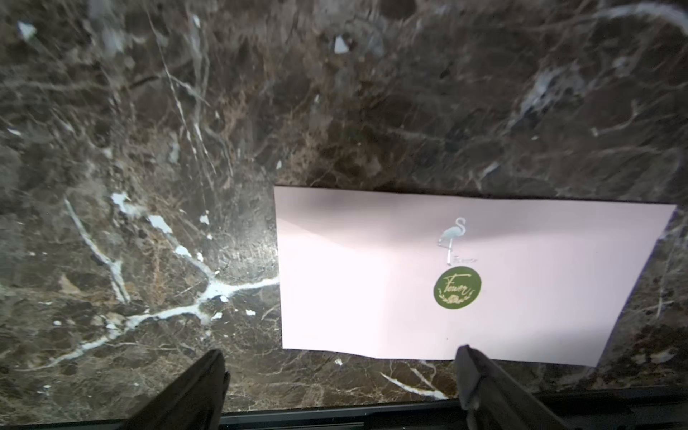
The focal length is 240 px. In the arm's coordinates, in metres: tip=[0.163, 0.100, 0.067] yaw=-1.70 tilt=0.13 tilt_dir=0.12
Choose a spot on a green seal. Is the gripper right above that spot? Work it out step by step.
Green seal: at (457, 285)
Going straight down, the gripper lands at: (345, 269)
Error right in the picture ≈ 0.074 m
Error up in the picture ≈ -0.011 m
Picture right, in the arm's axes = (cos(yaw), sin(yaw)) = (cos(-1.70), sin(-1.70)) = (-0.129, -0.992)
Picture up, in the arm's axes = (-sin(yaw), cos(yaw)) = (0.992, -0.129)
Move = error right × picture right + error up × picture up = 0.074 × (-0.129, -0.992) + (-0.011) × (0.992, -0.129) = (-0.020, -0.072) m
Goal = tip + move = (0.163, 0.100) + (-0.020, -0.072) = (0.143, 0.028) m
Distance to move = √((-0.020)² + (-0.072)²) = 0.075 m
Lined up (within 0.02 m)? 0.075 ≥ 0.02, so no
